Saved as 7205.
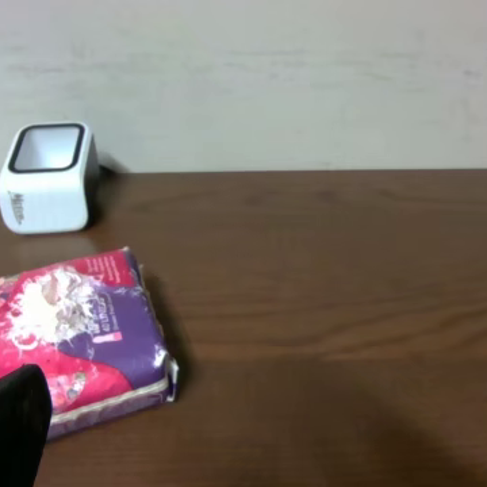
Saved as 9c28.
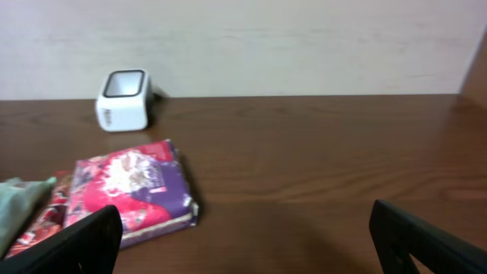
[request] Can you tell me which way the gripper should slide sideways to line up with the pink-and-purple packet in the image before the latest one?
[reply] Left
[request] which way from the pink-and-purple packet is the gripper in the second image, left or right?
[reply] Right
